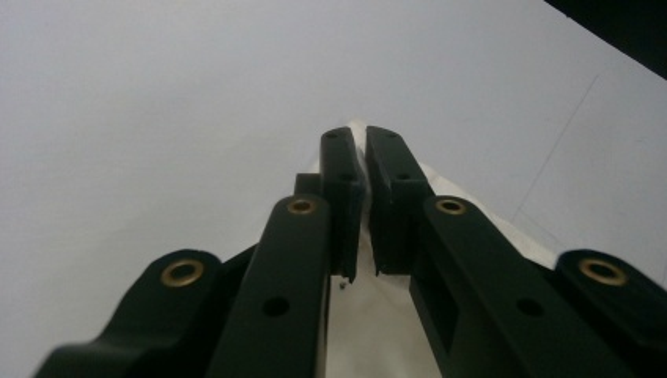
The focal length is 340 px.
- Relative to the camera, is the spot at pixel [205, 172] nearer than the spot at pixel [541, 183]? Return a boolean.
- true
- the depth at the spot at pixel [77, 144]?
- 160 millimeters or so.
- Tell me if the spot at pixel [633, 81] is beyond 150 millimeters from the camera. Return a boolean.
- true
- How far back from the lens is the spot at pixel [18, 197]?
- It's about 144 millimeters away.
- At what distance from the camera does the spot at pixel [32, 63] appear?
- Roughly 174 millimeters.
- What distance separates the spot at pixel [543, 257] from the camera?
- 185 millimeters or so.
